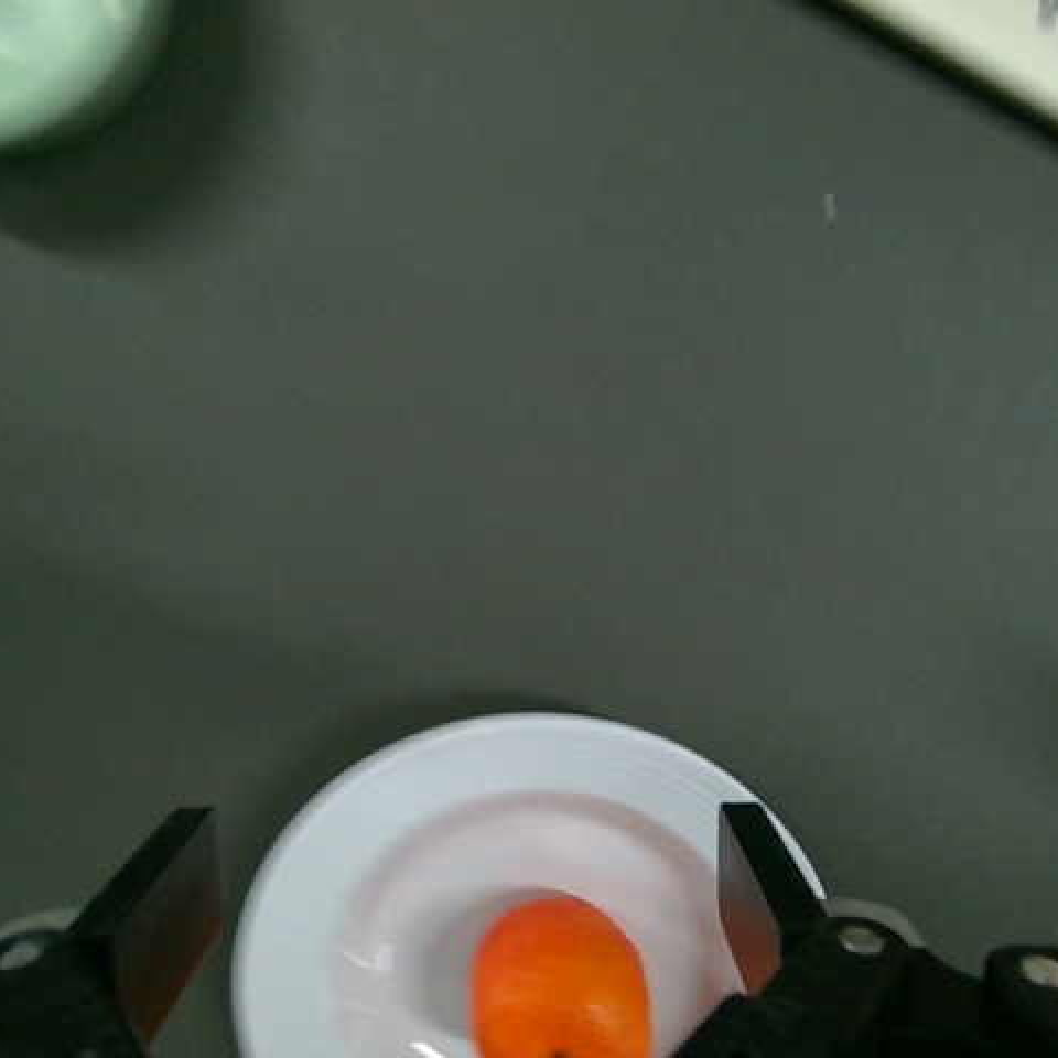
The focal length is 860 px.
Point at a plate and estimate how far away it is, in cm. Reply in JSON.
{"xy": [472, 816], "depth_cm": 31.2}
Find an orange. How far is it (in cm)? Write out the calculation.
Pixel: (556, 970)
Edge pixels: (472, 976), (642, 976)
Span in pixels = 642 - 472 = 170 px
Physical span ≈ 5.9 cm
Distance = focal length × physical span / span in pixels = 860 × 5.9 / 170 = 29.8 cm
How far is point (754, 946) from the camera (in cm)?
12.7
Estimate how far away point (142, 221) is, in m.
0.299
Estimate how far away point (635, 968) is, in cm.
30.2
